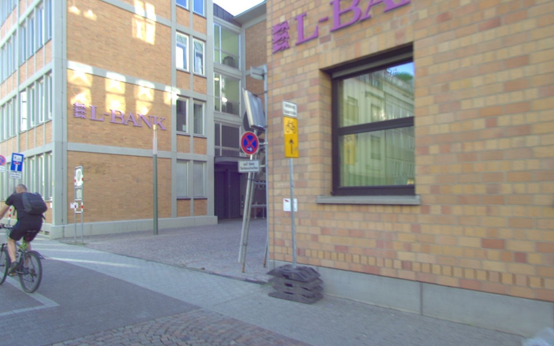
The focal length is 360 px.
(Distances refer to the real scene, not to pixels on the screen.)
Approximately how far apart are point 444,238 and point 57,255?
10.2m

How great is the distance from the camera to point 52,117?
13.9 m

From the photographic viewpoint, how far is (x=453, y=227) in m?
4.59

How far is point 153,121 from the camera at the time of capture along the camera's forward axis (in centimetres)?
1725

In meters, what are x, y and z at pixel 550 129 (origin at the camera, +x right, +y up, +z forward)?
(2.87, 0.44, 4.07)

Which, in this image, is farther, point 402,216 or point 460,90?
point 402,216

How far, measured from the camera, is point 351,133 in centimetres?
611

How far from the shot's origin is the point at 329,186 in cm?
603

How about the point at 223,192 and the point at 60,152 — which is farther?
the point at 223,192

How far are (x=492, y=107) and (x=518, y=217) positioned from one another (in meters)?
1.26

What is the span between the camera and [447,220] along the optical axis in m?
4.65

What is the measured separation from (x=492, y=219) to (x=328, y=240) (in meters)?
2.22

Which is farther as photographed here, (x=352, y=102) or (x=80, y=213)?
(x=80, y=213)

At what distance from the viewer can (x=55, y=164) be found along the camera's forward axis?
539 inches

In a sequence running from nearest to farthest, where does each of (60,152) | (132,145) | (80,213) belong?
1. (80,213)
2. (60,152)
3. (132,145)

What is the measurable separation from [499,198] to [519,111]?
3.11 feet

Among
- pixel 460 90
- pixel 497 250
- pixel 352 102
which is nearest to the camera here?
pixel 497 250

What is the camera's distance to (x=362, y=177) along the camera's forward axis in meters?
6.13

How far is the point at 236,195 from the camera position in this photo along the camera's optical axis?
1014 inches

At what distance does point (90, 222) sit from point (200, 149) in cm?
676

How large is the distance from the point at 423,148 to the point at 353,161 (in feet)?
4.08

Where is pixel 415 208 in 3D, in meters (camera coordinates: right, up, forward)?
(1.81, -0.46, 4.92)

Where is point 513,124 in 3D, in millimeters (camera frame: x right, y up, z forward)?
(2631, 521, 4282)
